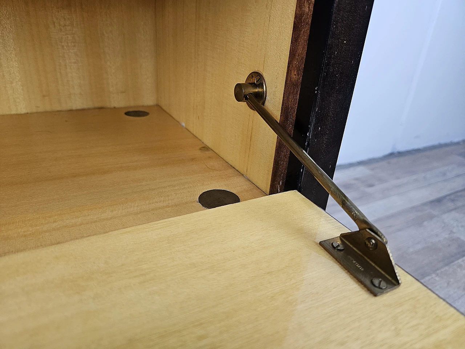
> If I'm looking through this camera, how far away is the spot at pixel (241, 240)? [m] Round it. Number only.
0.34
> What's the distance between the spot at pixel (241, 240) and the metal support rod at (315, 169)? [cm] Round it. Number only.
7
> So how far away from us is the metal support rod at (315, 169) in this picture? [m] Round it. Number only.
0.35
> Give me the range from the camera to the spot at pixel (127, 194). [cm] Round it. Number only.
44
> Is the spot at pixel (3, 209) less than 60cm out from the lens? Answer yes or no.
yes
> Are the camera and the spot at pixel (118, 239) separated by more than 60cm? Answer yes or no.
no
